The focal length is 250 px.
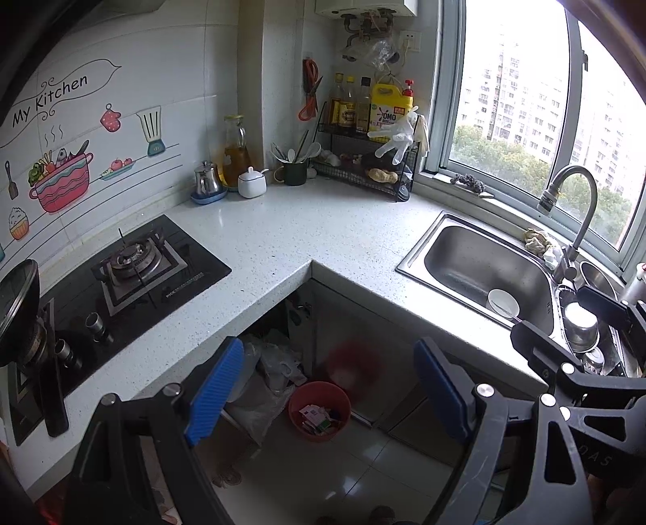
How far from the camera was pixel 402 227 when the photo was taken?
0.654m

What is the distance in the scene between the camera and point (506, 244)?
0.630m

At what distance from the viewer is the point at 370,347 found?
582mm

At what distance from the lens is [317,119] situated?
2.702 ft

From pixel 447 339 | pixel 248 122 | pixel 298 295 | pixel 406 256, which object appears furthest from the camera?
pixel 248 122

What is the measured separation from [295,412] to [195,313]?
0.667 meters

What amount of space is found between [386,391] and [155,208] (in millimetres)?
936

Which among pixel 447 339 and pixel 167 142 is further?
pixel 167 142

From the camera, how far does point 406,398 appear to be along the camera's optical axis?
2.011 ft

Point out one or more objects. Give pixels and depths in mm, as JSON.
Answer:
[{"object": "red trash bin", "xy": [318, 409], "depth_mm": 896}, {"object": "bottle rack", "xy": [363, 161], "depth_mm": 808}]

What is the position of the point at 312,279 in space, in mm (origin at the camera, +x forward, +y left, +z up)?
(559, 31, -18)

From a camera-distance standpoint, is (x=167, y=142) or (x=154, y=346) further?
(x=167, y=142)

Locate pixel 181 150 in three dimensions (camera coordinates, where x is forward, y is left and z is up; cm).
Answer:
(64.9, 48.2, 40.7)

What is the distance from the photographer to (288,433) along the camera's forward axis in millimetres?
878

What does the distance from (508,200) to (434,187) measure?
0.295 meters

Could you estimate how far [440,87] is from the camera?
62.0 centimetres

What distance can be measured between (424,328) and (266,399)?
2.374 ft

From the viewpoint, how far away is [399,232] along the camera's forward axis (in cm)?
62.8
